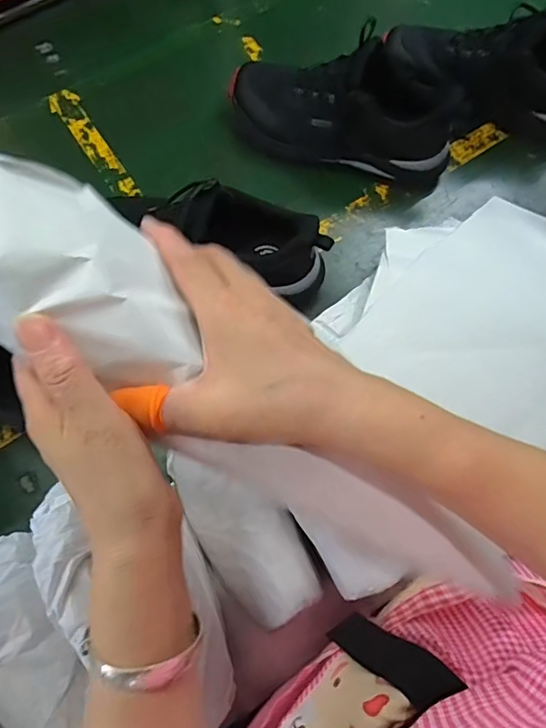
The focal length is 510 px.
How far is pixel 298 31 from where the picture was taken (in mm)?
880

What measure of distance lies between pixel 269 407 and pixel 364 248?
0.52m

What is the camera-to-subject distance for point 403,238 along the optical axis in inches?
25.23

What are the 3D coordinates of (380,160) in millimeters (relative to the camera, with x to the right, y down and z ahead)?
(147, -280, 697)

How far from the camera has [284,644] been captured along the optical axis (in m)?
0.57

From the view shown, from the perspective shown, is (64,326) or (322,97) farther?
(322,97)

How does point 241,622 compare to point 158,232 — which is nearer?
point 158,232

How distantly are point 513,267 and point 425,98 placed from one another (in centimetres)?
24.4

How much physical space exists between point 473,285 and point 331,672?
0.46 m

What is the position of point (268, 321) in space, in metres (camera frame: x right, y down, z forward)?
(-0.002, -0.021, 0.249)

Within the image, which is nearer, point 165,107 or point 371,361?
point 371,361

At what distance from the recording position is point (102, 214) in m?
0.26

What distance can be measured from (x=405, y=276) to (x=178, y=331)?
421 millimetres

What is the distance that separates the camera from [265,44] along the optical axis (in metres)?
0.90

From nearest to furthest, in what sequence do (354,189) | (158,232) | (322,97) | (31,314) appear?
(31,314), (158,232), (322,97), (354,189)

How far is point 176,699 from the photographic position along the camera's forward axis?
0.791ft

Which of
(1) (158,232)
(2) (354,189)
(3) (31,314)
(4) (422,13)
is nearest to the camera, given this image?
(3) (31,314)

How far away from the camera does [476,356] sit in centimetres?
61.1

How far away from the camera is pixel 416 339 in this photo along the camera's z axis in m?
0.59

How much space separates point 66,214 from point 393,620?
0.37m

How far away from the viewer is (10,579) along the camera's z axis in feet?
1.46

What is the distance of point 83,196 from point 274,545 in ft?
1.10

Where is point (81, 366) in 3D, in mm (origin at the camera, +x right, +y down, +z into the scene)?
(-89, 1, 236)
